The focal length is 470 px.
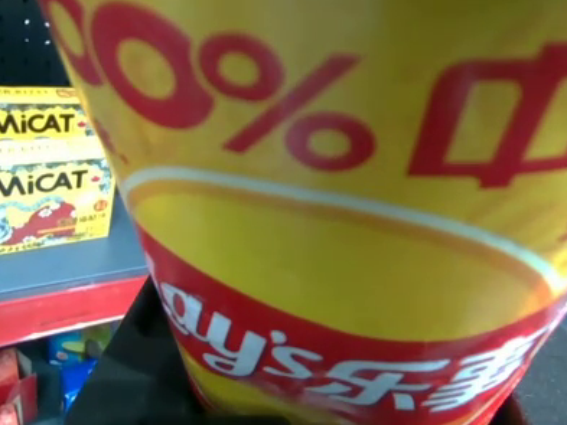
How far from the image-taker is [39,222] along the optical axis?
0.438m

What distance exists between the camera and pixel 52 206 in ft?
1.430

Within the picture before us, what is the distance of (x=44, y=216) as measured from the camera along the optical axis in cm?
43.8

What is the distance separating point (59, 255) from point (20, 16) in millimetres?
280

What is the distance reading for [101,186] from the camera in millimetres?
451

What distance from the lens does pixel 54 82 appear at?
58.8 centimetres

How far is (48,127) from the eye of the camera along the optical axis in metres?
0.482

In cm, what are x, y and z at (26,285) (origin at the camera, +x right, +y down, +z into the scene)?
(-22.7, 6.5, 42.3)

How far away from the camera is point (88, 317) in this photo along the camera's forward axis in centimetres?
45.5

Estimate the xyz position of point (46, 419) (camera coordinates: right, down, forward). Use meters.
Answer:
(-0.356, 0.312, 0.720)

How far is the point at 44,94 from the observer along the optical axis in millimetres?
474

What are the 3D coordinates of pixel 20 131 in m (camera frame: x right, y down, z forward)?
(-0.259, -0.080, 0.471)

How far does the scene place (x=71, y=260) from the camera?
1.505 ft
